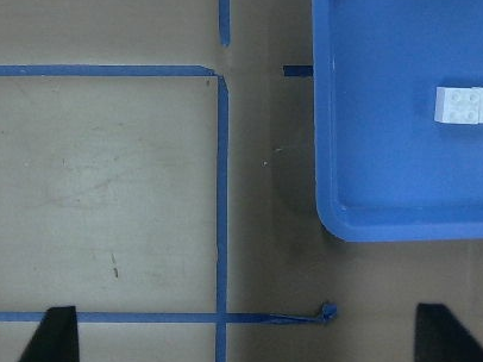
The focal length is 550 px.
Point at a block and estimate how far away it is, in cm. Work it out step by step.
Location: (458, 104)
Edges: (456, 88), (456, 123)
Size in pixels = 123 - 88 = 35 px
Physical size ≈ 3.1 cm
Depth = focal length * physical size / size in pixels = 550 * 3.1 / 35 = 48.7 cm
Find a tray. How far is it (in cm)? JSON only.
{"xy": [415, 16], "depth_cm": 50.9}
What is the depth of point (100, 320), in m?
0.54
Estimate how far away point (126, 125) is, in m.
0.52
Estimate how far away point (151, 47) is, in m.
0.52
